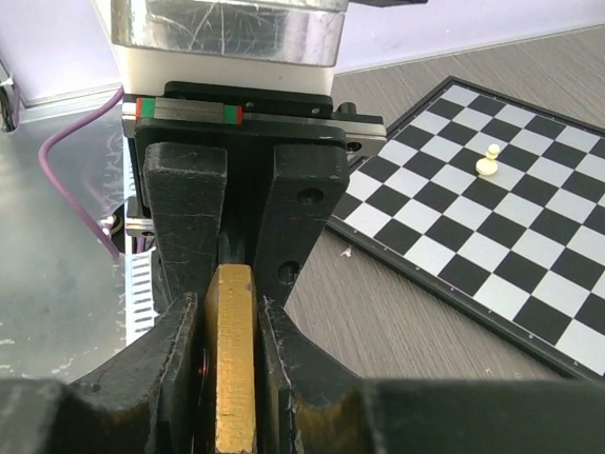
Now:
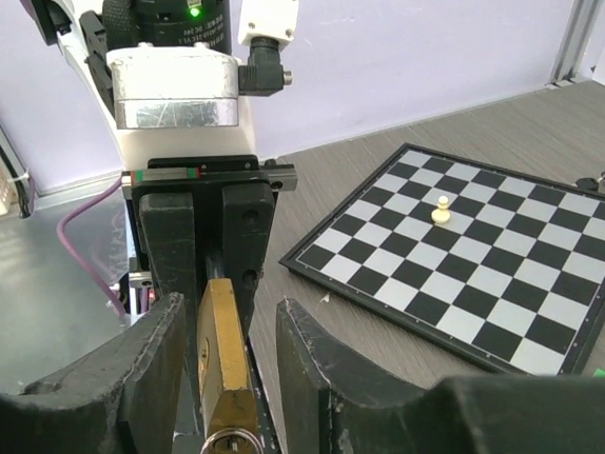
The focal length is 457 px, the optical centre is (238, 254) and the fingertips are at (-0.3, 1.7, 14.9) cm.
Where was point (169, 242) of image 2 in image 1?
[183, 215]
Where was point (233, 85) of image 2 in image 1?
out of view
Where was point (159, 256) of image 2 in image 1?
[167, 230]
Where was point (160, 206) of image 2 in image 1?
[177, 167]
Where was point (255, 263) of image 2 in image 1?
[300, 254]
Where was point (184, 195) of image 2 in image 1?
[215, 152]
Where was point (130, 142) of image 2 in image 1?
[138, 57]
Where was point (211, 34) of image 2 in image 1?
out of view
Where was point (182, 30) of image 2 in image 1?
out of view
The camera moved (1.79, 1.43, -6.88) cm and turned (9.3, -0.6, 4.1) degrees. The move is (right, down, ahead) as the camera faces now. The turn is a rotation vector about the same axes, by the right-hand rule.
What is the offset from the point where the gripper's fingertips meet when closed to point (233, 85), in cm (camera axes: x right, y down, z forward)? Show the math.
Same point in image 1: out of view, so can't triangulate
Depth by eye: about 15.3 cm
Right of the camera = (x - centre x) * depth / focal length = (233 - 238) * 15.3 / 457 = -0.2 cm
Down from the camera = (y - centre y) * depth / focal length = (85 - 254) * 15.3 / 457 = -5.7 cm
From the fingertips = (right, down, depth) - fingertips = (-0.2, -5.7, 15.3) - (-0.3, 1.7, 14.9) = (0.1, -7.4, 0.4) cm
Would the fingertips close on that exact spot? no
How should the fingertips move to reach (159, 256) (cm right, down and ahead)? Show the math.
Same point in image 1: (167, 230)
Lens distortion: small
With the camera's turn undone = (167, 230) rotated by (-9.3, 0.6, -4.1) degrees = (173, 309)
Disparity in y = 309 - 256 = 53 px
Pixels from centre = 309 - 254 = 55 px
Depth = (focal length * move down - pixels from centre * move ahead) / disparity = (457 * 1.43 - 55 * (-6.88)) / 53 = (653.51 - (-378.4)) / 53 = 1031.91 / 53 = 19.5 cm
Right of the camera = (x - centre x) * depth / focal length = (159 - 238) * 19.5 / 457 = -3.4 cm
Down from the camera = (y - centre y) * depth / focal length = (256 - 254) * 19.5 / 457 = 0.1 cm
From the fingertips = (right, down, depth) - fingertips = (-3.4, 0.1, 19.5) - (-0.3, 1.7, 14.9) = (-3.1, -1.6, 4.6) cm
Would the fingertips close on that exact spot? no
